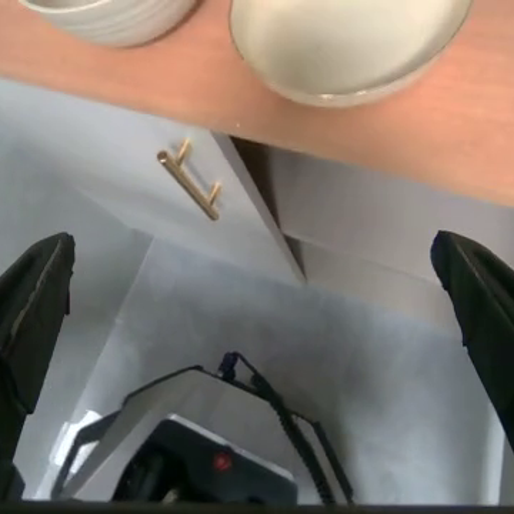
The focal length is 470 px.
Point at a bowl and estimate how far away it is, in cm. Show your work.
Position in the image: (334, 52)
Opposite edges: (240, 53), (439, 53)
Size in pixels = 439 - 240 = 199 px
Real size ~ 12.0 cm
Depth = focal length * real size / size in pixels = 470 * 12.0 / 199 = 28.3 cm
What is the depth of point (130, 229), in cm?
106.8
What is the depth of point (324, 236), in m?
0.661
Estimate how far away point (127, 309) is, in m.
1.169
